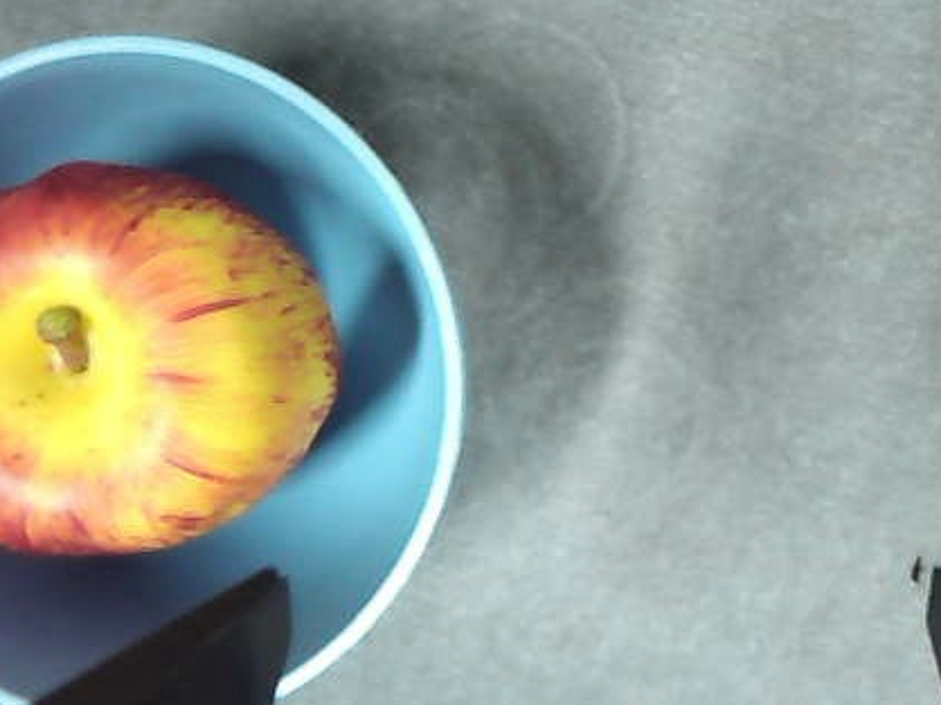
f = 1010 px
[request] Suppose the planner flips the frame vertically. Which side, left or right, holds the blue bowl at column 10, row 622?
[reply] left
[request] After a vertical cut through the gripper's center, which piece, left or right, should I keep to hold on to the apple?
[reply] left
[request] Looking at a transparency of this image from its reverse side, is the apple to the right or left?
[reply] right
